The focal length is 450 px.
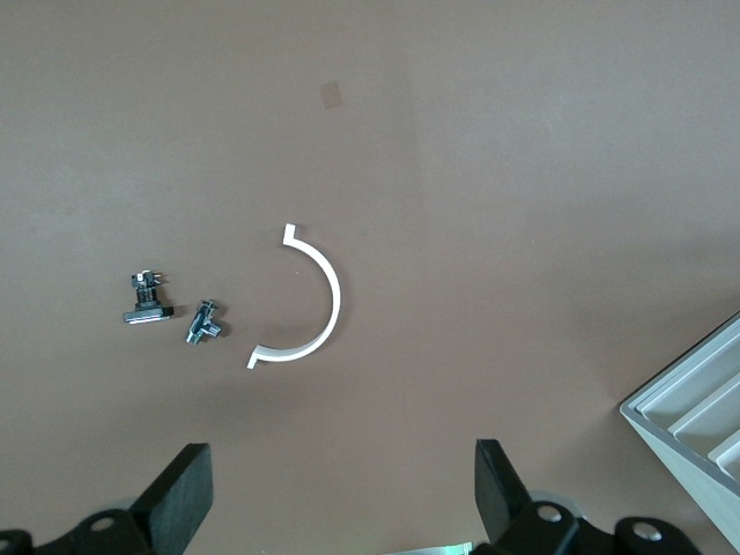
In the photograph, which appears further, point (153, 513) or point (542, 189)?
point (542, 189)

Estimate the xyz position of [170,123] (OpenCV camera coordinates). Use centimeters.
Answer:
(-25.7, -20.2, 56.3)

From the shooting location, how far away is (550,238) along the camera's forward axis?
0.59 m

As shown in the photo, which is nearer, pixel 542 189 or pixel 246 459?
pixel 542 189

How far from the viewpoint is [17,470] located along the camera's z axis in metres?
0.63

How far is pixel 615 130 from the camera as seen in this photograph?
566 mm

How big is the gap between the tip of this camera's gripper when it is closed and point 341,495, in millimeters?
538

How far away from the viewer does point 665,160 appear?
0.57 meters

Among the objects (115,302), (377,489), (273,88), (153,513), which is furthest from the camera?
(377,489)

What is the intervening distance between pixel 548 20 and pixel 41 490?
93.4 cm

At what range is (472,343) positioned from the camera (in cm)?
60.8

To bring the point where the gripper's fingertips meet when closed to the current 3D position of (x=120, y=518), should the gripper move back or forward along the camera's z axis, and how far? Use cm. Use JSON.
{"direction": "back", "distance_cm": 5.9}

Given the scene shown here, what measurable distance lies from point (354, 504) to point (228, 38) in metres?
0.65

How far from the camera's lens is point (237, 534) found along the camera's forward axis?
65.0 cm

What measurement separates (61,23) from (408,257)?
20.23 inches

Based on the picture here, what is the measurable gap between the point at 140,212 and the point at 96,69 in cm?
18.0

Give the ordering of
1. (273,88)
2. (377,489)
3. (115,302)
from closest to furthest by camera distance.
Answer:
(273,88), (115,302), (377,489)

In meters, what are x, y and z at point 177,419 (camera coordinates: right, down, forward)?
(-0.274, 0.191, 0.623)

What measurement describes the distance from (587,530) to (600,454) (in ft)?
2.05

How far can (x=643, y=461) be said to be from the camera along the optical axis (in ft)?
2.08

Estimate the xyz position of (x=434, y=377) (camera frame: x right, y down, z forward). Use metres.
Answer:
(0.083, 0.130, 0.615)

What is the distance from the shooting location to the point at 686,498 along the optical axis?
0.64 meters

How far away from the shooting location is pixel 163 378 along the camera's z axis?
2.014 ft

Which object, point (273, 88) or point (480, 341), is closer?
point (273, 88)

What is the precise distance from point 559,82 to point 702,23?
7.22 inches

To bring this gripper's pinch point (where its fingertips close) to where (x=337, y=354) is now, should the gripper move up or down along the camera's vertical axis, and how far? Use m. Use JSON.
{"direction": "down", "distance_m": 0.035}

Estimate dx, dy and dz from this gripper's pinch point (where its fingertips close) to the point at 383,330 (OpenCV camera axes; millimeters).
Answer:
(23, 2, 441)
